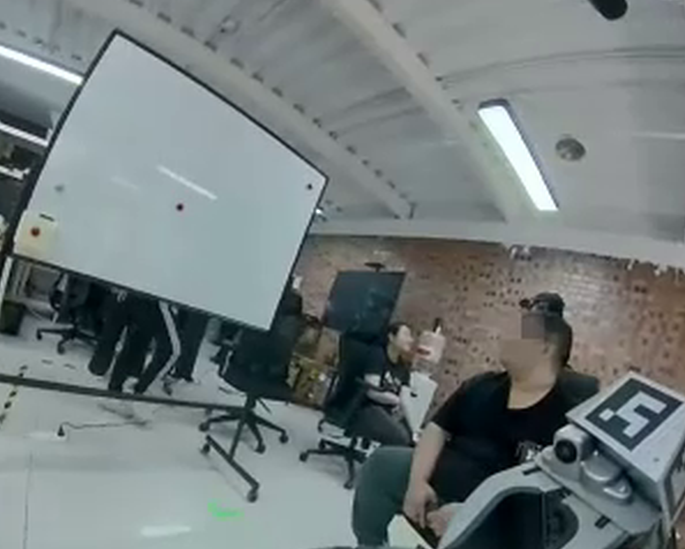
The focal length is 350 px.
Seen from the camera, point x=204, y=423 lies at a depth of 2.24 meters.
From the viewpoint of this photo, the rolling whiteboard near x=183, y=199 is 1.45 meters away.
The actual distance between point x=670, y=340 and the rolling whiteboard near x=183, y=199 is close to 3.61 meters.
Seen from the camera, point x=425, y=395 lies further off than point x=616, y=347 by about 0.84 meters.
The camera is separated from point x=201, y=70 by 3.20 meters.
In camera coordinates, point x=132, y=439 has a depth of 1.72 meters.
